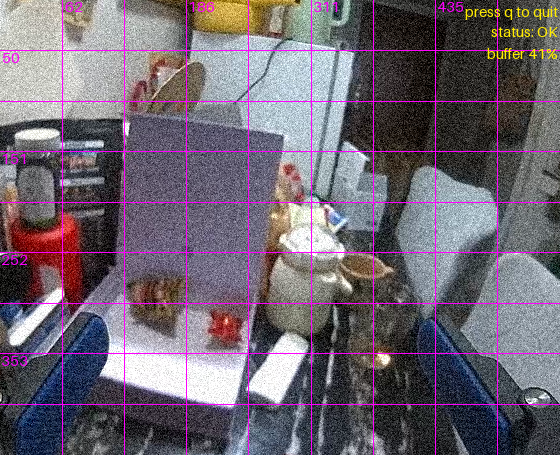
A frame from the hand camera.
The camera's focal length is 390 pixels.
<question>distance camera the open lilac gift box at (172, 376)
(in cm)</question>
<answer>About 44.6 cm from the camera.</answer>
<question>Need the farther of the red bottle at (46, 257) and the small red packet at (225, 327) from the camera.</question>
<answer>Looks like the small red packet.</answer>
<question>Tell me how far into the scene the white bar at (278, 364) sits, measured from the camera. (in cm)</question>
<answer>48.0 cm, roughly.</answer>
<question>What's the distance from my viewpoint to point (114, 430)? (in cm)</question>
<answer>Somewhere near 35.3 cm.</answer>
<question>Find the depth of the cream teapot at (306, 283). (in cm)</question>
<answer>Roughly 52.0 cm from the viewpoint.</answer>
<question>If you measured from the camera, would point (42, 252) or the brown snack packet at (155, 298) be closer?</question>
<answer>Point (42, 252) is closest.</answer>
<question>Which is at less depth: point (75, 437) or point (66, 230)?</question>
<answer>Point (75, 437), I think.</answer>
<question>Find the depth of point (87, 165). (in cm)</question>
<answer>About 50.5 cm.</answer>
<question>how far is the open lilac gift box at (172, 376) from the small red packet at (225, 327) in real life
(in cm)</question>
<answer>That's roughly 10.3 cm.</answer>
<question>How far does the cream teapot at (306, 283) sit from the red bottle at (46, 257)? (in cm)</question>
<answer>roughly 34.2 cm</answer>
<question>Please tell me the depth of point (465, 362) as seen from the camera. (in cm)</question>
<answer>8.8 cm, roughly.</answer>
